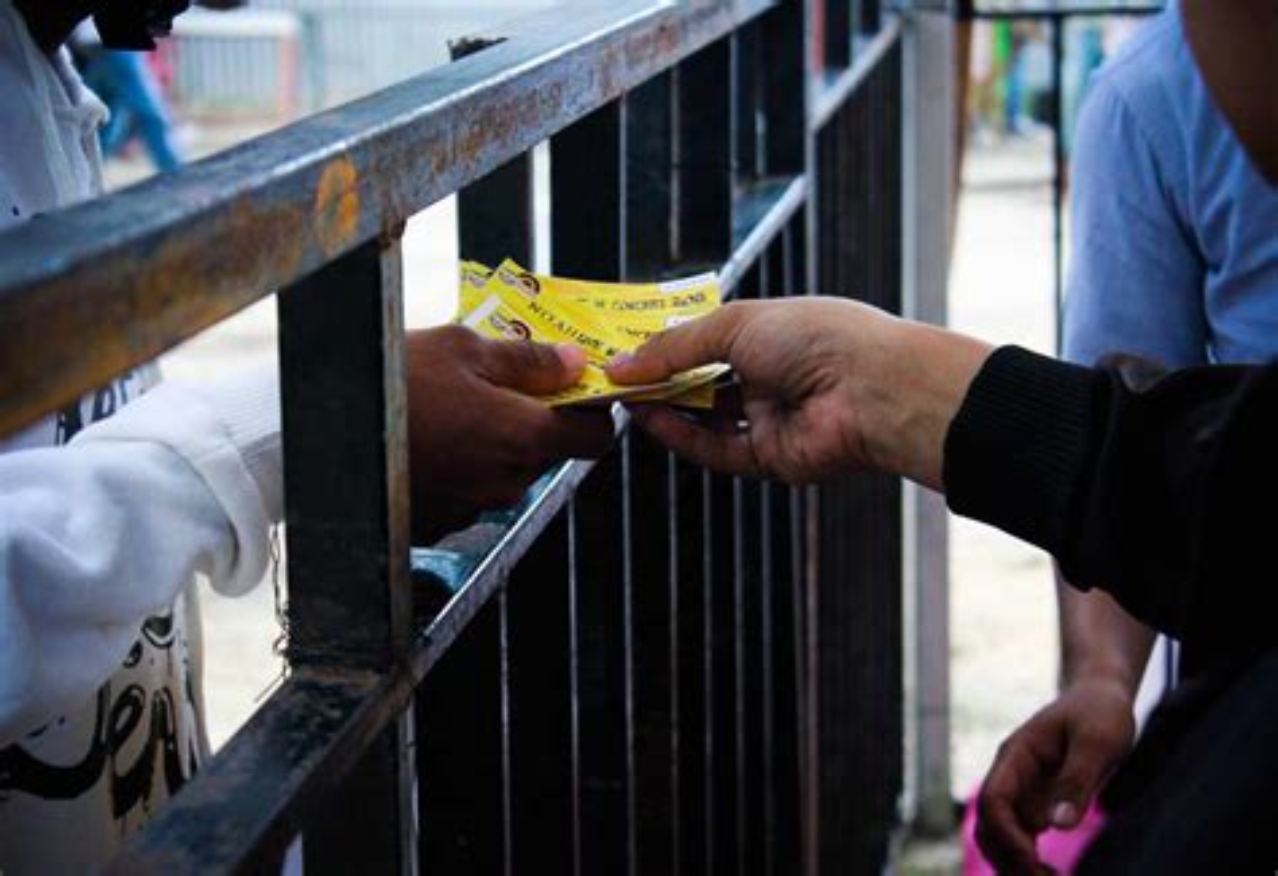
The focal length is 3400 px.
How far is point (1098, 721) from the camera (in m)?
2.28
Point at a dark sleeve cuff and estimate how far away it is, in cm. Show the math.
Position in the image: (1020, 446)
Edge pixels: (1007, 529), (1036, 354)
Apparent size = √((1036 − 1007)² + (529 − 354)²) = 177 px
Physical size ≈ 9.0 cm
Depth = focal length × physical size / apparent size = 3400 × 9.0 / 177 = 172.9 cm
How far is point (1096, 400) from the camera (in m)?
1.70
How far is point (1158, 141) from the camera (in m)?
2.29
